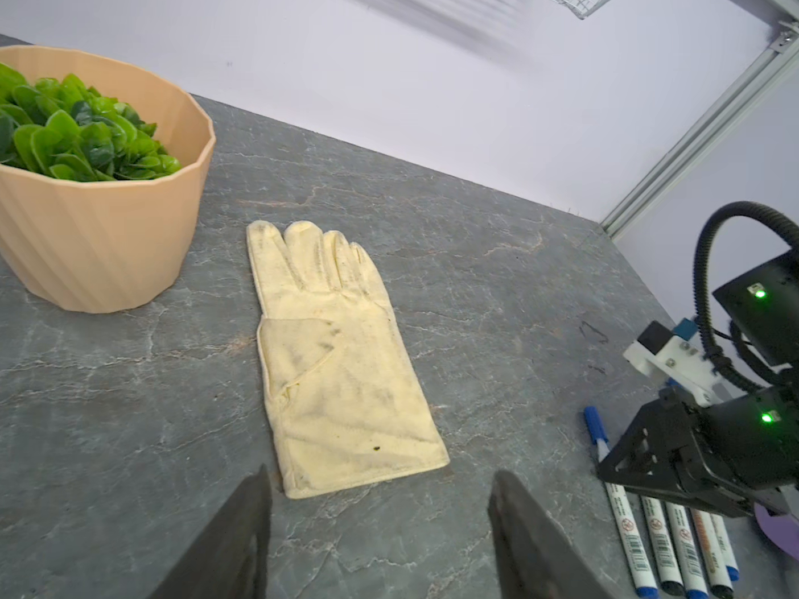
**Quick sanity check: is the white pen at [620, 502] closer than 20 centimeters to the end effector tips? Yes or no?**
no

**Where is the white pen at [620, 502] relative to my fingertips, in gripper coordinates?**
Using the gripper's own axes, the move from the fingertips to the white pen at [620, 502] is 22.6 centimeters right, 23.4 centimeters down and 16.1 centimeters forward.

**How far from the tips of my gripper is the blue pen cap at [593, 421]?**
I'd put it at 39.0 centimeters.

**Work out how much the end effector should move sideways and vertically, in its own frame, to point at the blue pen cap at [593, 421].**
It's 23.3 centimeters right and 21.3 centimeters down in the gripper's frame.

